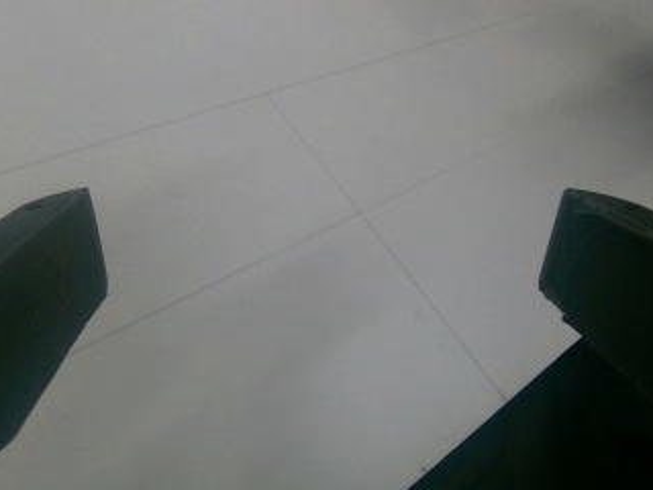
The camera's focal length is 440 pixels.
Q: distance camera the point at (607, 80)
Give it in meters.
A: Estimated at 0.352 m.
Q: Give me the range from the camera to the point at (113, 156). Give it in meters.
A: Somewhere near 0.208 m.
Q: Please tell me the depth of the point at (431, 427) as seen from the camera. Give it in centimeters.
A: Roughly 18.3 cm.
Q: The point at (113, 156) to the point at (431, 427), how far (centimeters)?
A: Roughly 18.9 cm.
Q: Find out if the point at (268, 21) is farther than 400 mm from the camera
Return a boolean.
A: false
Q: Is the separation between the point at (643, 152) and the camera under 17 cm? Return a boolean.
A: false
